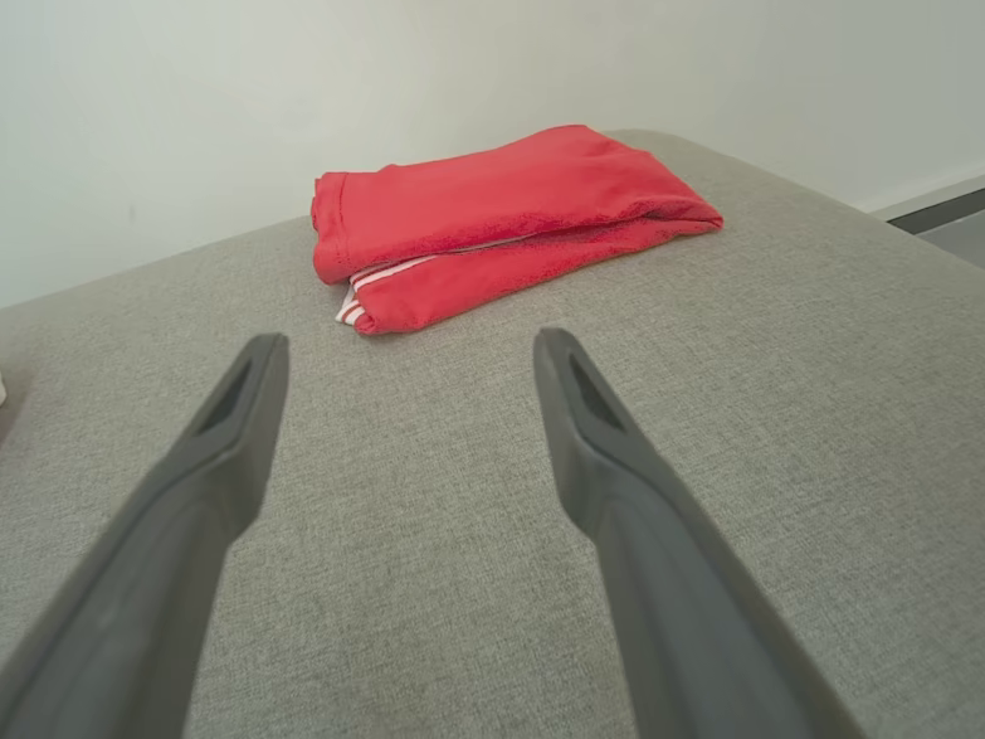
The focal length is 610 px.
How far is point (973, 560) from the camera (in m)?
0.166
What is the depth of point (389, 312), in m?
0.290
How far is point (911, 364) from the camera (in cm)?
22.8
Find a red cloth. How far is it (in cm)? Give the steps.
Location: (452, 231)
Opposite edges: (315, 262), (689, 188)
Size in pixels = √((689 − 315)² + (262 − 188)²) = 381 px
Physical size ≈ 20.8 cm
Depth = focal length × physical size / size in pixels = 610 × 20.8 / 381 = 33.3 cm
